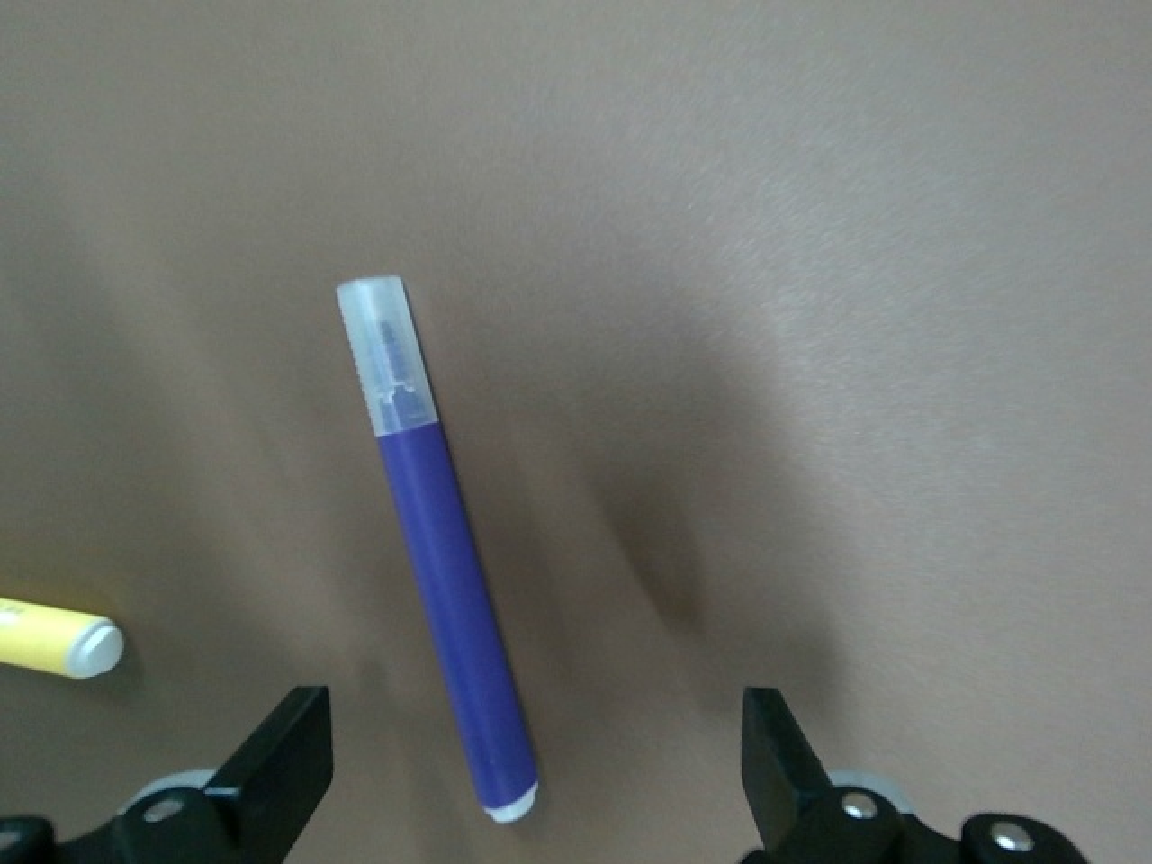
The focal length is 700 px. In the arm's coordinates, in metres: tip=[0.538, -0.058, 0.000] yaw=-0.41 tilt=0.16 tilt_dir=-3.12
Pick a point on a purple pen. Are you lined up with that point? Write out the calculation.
Purple pen: pixel (445, 576)
Spot straight below the gripper: (546, 682)
Offset right in the picture ~ -0.022 m
Offset up in the picture ~ 0.030 m
Picture right, in the arm's axes = (cos(yaw), sin(yaw)) = (cos(-0.41), sin(-0.41)) = (0.917, -0.399)
Picture up, in the arm's axes = (-sin(yaw), cos(yaw)) = (0.399, 0.917)
Move = offset right * picture right + offset up * picture up = -0.022 * (0.917, -0.399) + 0.030 * (0.399, 0.917) = (-0.008, 0.036) m
Target = tip + move = (0.538, -0.058) + (-0.008, 0.036) = (0.530, -0.022) m
Length of the move = sqrt((-0.008)**2 + 0.036**2) = 0.037 m
Lined up (within 0.02 m)? 0.037 >= 0.02, so no
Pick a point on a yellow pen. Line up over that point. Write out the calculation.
Yellow pen: pixel (56, 641)
Spot straight below the gripper: (546, 682)
Offset right in the picture ~ -0.127 m
Offset up in the picture ~ 0.009 m
Picture right, in the arm's axes = (cos(yaw), sin(yaw)) = (cos(-0.41), sin(-0.41)) = (0.917, -0.399)
Picture up, in the arm's axes = (-sin(yaw), cos(yaw)) = (0.399, 0.917)
Move = offset right * picture right + offset up * picture up = -0.127 * (0.917, -0.399) + 0.009 * (0.399, 0.917) = (-0.113, 0.059) m
Target = tip + move = (0.538, -0.058) + (-0.113, 0.059) = (0.425, 0.001) m
Length of the move = sqrt((-0.113)**2 + 0.059**2) = 0.127 m
Lined up to begin with (within 0.02 m)? 0.127 >= 0.02, so no
